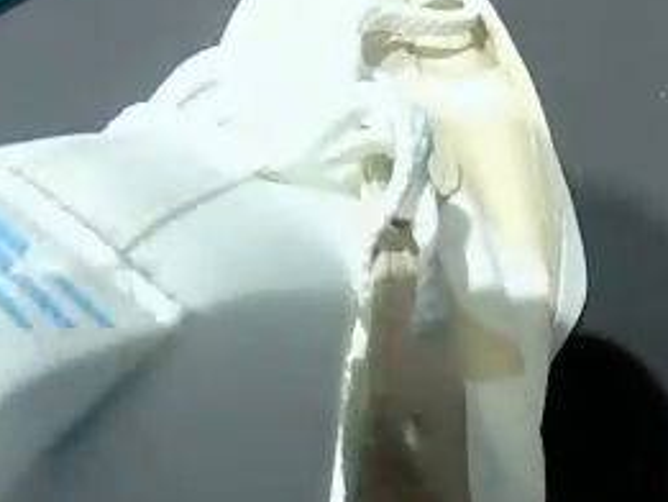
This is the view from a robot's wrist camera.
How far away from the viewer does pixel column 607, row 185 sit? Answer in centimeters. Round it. approximately 16 cm
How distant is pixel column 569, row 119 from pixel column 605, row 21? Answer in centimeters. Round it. approximately 5 cm
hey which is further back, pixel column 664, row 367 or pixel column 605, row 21 pixel column 605, row 21
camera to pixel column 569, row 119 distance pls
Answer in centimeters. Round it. approximately 17 cm
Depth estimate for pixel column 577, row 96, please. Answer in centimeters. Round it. approximately 17 cm
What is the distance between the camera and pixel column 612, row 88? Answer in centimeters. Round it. approximately 17 cm
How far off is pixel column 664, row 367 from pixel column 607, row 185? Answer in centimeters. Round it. approximately 6 cm
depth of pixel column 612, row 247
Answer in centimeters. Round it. approximately 16 cm
